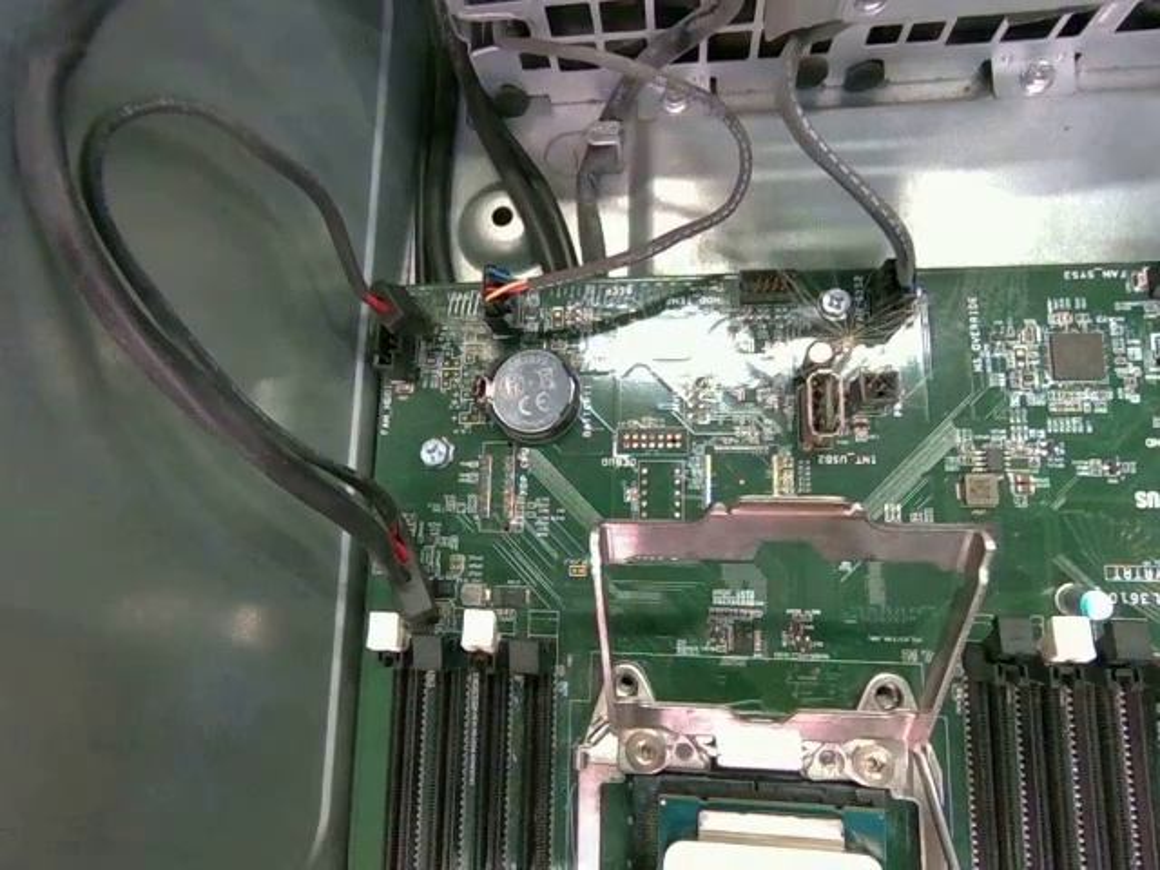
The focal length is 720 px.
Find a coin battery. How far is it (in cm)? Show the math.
Position in the image: (530, 388)
Edge pixels: (502, 427), (566, 363)
Size in pixels = √((566 - 502)² + (427 - 363)²) = 91 px
Physical size ≈ 1.9 cm
Depth = focal length · physical size / size in pixels = 720 · 1.9 / 91 = 15.0 cm
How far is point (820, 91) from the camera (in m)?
0.181
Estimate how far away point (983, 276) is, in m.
0.158
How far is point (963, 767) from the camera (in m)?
0.140
